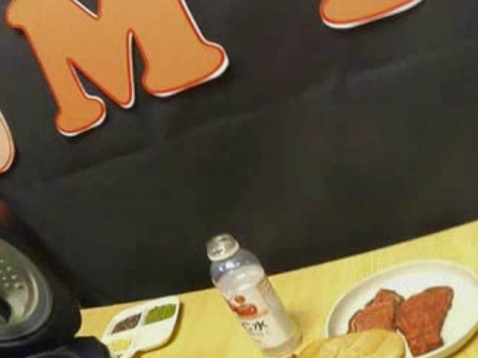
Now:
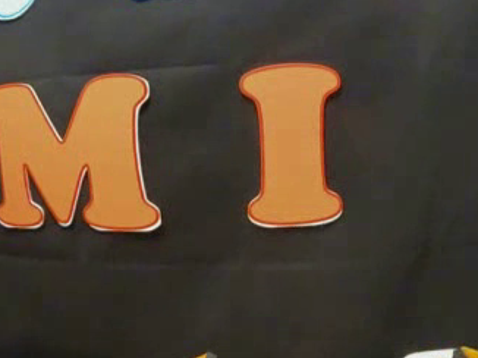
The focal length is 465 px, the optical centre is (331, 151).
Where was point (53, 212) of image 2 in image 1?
[112, 96]
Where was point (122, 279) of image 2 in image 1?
[209, 146]
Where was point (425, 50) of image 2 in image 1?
out of view
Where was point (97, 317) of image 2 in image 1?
[194, 199]
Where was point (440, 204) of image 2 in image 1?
out of view
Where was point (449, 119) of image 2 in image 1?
out of view
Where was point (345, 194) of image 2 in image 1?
out of view
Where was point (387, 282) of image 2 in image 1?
out of view
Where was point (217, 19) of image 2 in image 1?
out of view
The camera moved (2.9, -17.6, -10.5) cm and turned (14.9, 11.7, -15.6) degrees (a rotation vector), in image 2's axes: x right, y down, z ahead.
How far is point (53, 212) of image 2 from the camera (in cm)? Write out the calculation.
Same point in image 1: (112, 96)
Lens distortion: too large to triangulate
Estimated depth ≈ 78.1 cm
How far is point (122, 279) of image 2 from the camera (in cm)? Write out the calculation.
Same point in image 1: (209, 146)
Lens distortion: too large to triangulate
Estimated depth ≈ 80.3 cm
